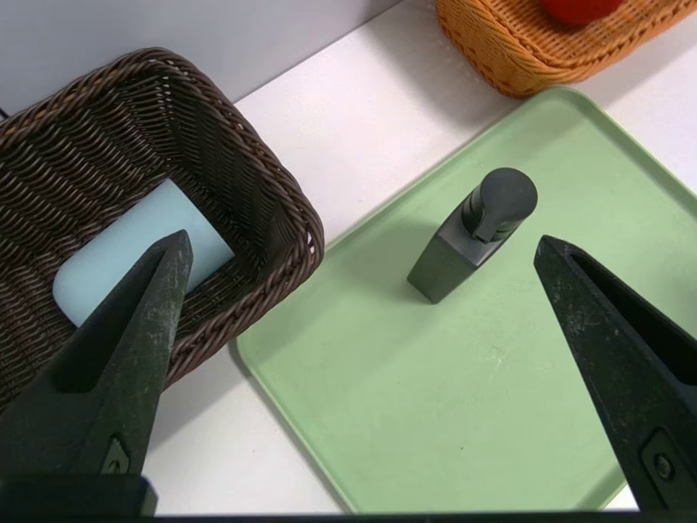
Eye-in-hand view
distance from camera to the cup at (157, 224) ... 30.1 cm.
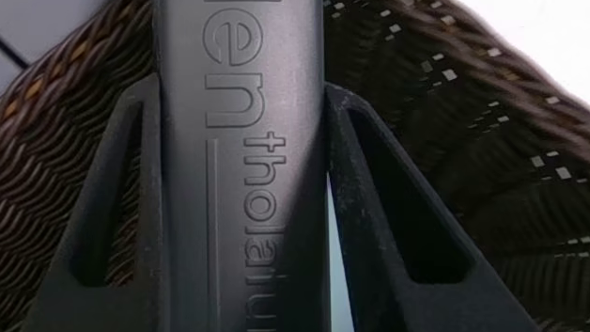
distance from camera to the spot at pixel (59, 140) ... 22.7 cm.
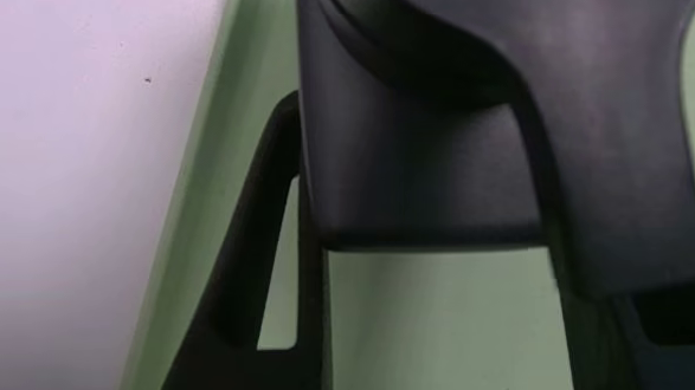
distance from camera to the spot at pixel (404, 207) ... 9.6 cm.
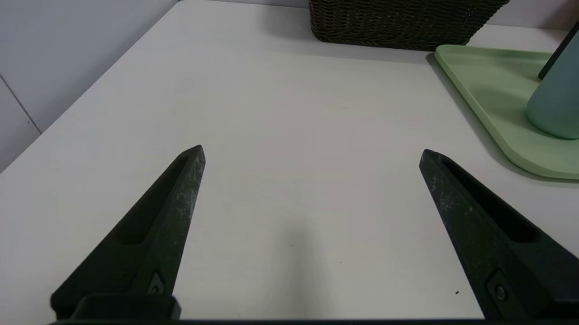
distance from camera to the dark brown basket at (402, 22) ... 40.4 cm.
